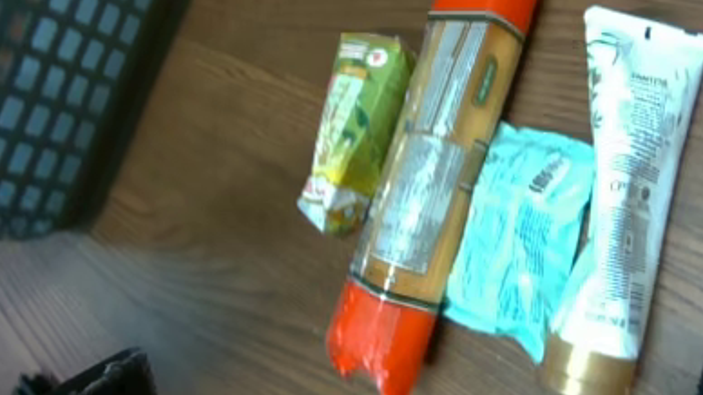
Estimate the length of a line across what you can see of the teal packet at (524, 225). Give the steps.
Physical size ≈ 12.6 cm
Edge pixels: (493, 334), (552, 132)
Apparent size = √((552 - 493)² + (334 - 132)²) = 210 px
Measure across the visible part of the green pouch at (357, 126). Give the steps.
Physical size ≈ 14.6 cm
Edge pixels: (329, 234), (381, 34)
Apparent size = √((381 - 329)² + (234 - 34)²) = 207 px
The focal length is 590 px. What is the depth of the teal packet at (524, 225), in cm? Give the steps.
Depth = focal length · physical size / apparent size = 590 · 12.6 / 210 = 35.4 cm
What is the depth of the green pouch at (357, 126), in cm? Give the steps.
Depth = focal length · physical size / apparent size = 590 · 14.6 / 207 = 41.6 cm
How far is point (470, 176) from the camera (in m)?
0.364
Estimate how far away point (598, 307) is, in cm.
28.8
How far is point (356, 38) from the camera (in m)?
0.423
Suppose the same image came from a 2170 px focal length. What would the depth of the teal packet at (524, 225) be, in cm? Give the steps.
Depth = focal length · physical size / apparent size = 2170 · 12.6 / 210 = 130.2 cm
